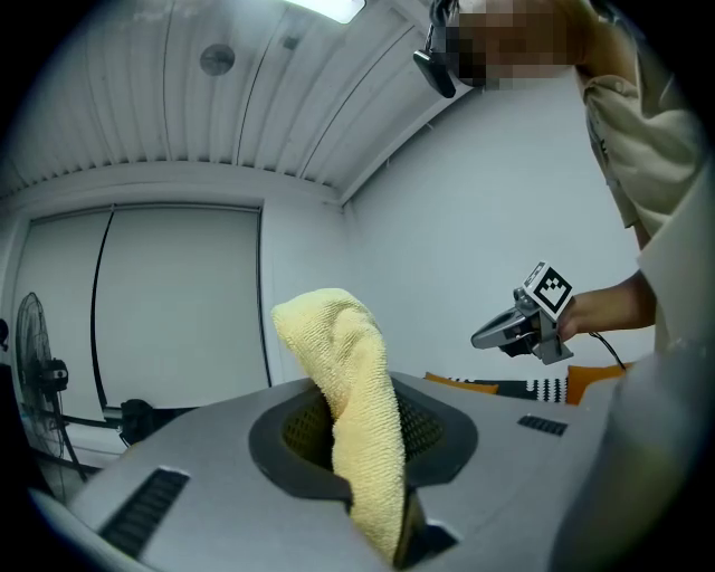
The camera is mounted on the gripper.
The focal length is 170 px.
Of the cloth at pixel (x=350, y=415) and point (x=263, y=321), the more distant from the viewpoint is point (x=263, y=321).
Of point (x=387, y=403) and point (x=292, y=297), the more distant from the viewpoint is point (x=292, y=297).
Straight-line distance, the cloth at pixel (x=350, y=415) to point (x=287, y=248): 1.78 metres.
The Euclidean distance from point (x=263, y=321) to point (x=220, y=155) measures 1.81 metres.
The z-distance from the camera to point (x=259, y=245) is 1.64 metres.
